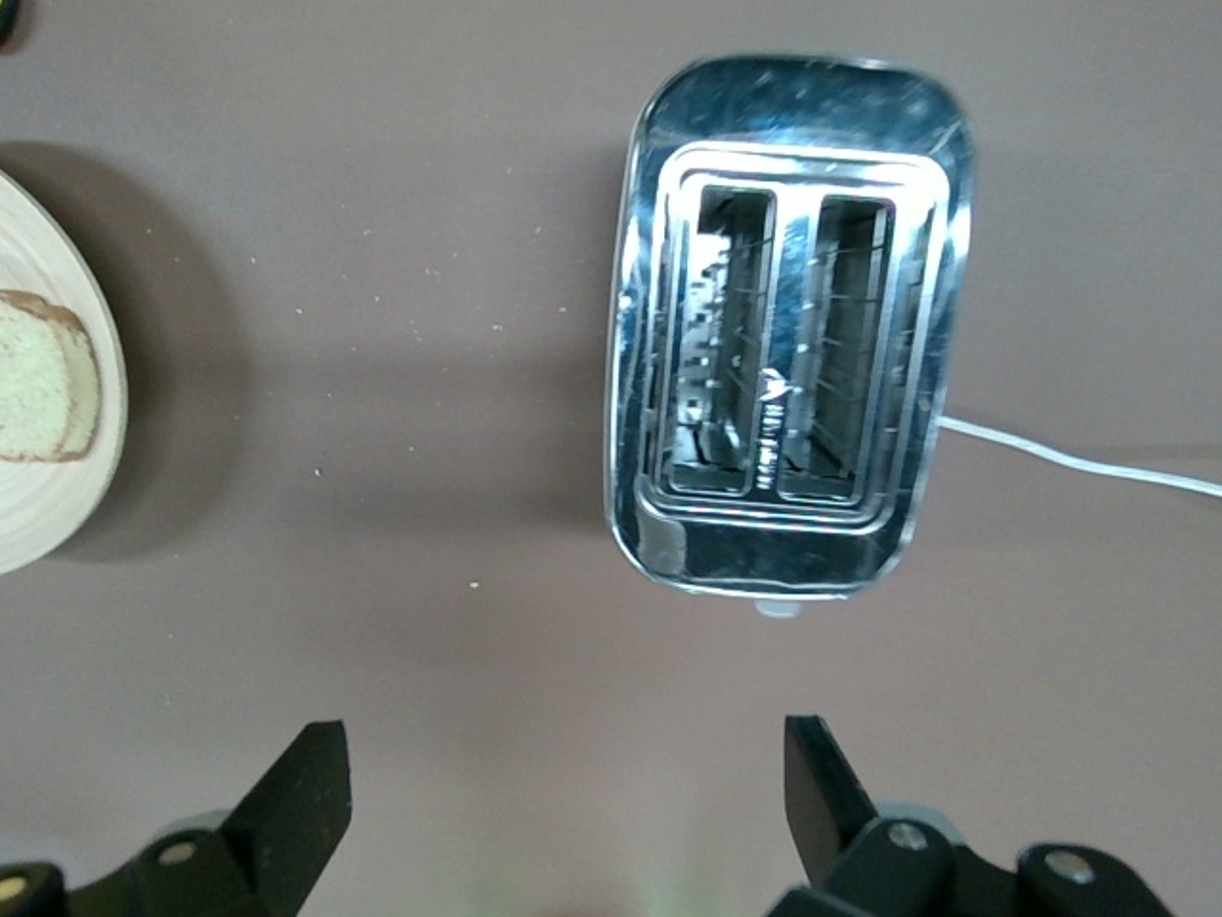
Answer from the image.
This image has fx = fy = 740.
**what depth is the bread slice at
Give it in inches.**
19.9

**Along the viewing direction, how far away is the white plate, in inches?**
21.0

